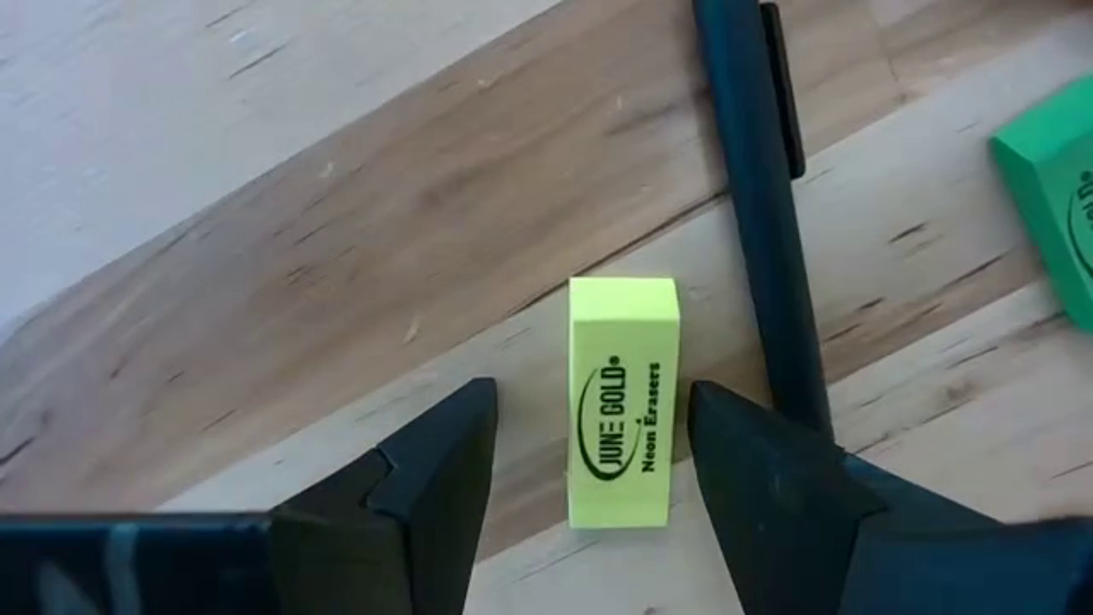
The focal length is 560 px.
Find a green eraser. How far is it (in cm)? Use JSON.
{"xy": [1042, 146], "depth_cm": 8.7}
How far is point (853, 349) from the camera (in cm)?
10.0
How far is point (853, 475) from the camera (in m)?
0.068
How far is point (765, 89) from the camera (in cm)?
8.4
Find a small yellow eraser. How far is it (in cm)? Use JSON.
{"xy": [624, 308], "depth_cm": 8.8}
